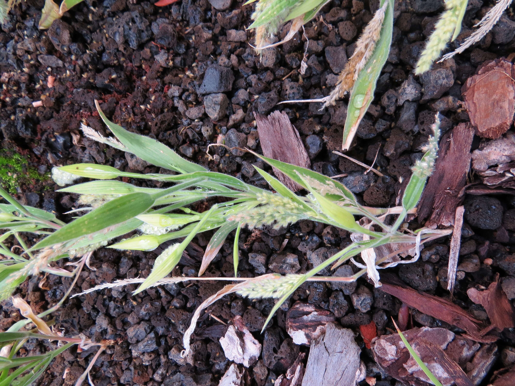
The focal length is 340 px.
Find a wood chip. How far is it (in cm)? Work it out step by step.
Location: (434, 307)
Edges: (381, 279), (495, 338)
Span in pixels = √((495 - 381)² + (338 - 279)²) = 128 px
Physical span ≈ 6.9 cm
Depth = focal length · physical span / span in pixels = 340 · 6.9 / 128 = 18.3 cm
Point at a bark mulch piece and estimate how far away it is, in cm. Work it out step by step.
Location: (447, 177)
Edges: (432, 227), (465, 123)
Span in pixels = √((465 - 432)² + (227 - 123)²) = 109 px
Physical span ≈ 6.0 cm
Depth = focal length · physical span / span in pixels = 340 · 6.0 / 109 = 18.7 cm
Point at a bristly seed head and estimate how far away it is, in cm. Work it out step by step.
Location: (270, 212)
Edges: (227, 219), (303, 208)
Span in pixels = √((303 - 227)² + (219 - 208)²) = 77 px
Physical span ≈ 3.1 cm
Depth = focal length · physical span / span in pixels = 340 · 3.1 / 77 = 13.7 cm
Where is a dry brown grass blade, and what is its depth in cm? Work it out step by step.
Location: (211, 301)
Edges: (181, 352), (273, 273)
Span in pixels = √((273 - 181)² + (352 - 273)²) = 121 px
Physical span ≈ 6.4 cm
Depth = focal length · physical span / span in pixels = 340 · 6.4 / 121 = 18.0 cm
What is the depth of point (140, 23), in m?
0.223
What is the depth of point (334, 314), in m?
0.197
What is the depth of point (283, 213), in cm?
13.9
